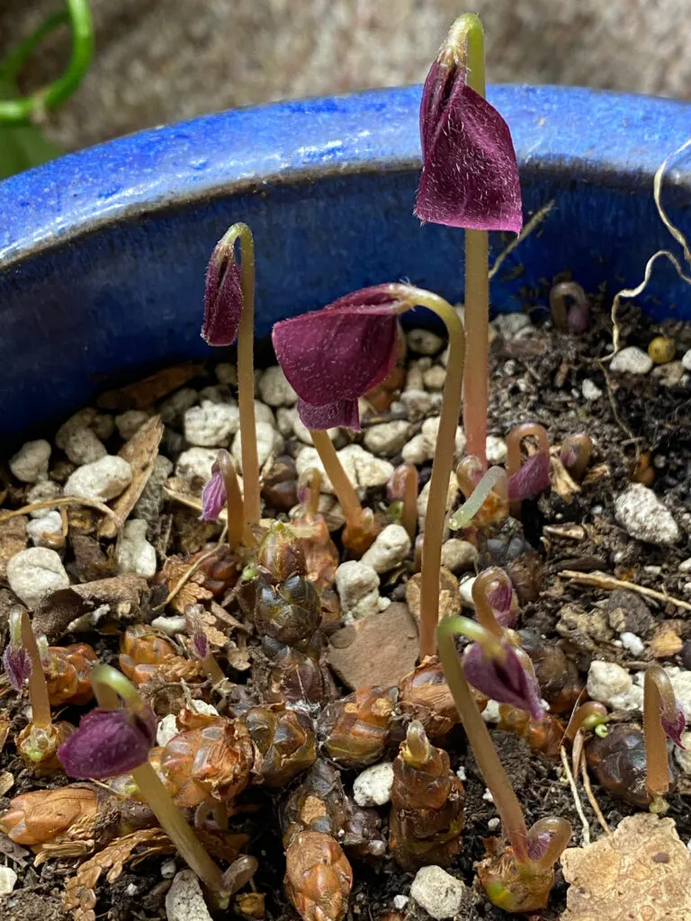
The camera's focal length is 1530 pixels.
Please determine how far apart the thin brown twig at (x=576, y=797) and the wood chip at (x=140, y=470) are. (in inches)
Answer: about 3.4 inches
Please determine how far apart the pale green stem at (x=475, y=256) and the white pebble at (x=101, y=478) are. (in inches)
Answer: about 2.8 inches
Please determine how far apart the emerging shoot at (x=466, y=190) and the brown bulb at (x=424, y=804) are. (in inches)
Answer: about 3.0 inches
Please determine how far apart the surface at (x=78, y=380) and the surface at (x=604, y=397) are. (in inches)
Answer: about 3.3 inches
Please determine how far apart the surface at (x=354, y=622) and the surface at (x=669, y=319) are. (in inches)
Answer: about 2.8 inches
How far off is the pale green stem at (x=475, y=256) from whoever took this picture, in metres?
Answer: about 0.209 metres
